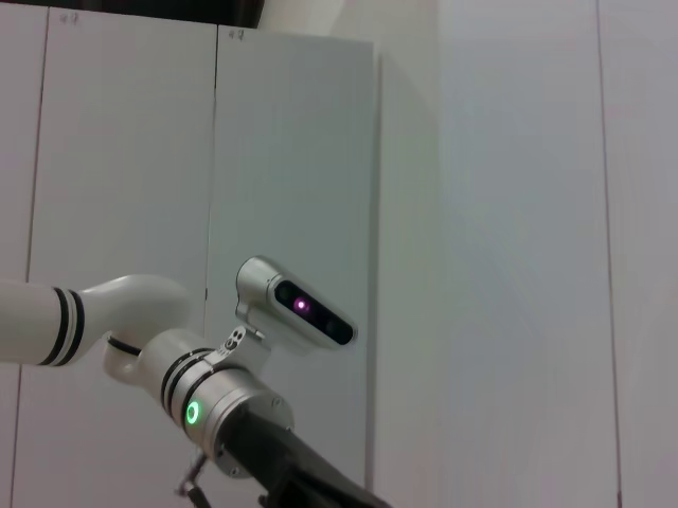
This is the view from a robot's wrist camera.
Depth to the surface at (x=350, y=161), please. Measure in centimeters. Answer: The camera is 139.7 cm from the surface at (x=350, y=161).
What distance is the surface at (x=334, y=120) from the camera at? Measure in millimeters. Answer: Close to 1409 mm.
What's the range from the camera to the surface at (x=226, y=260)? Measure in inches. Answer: About 52.0 in.
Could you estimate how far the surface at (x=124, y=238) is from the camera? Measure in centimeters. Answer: I'd estimate 129.7 cm.
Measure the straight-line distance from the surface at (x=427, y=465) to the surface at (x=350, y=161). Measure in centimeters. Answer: roughly 66.5 cm
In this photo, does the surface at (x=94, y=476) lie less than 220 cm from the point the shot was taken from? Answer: Yes.
